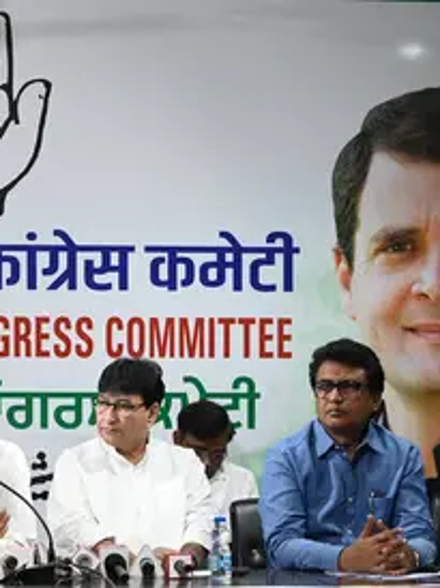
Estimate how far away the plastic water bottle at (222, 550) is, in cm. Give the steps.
Opposite edges: (221, 515), (221, 578)
True span ≈ 20.4 cm
Span in pixels = 578 − 515 = 63 px
Focal length ≈ 1930 px
Depth = focal length × true span ÷ span in pixels = 1930 × 20.4 ÷ 63 = 625.0 cm
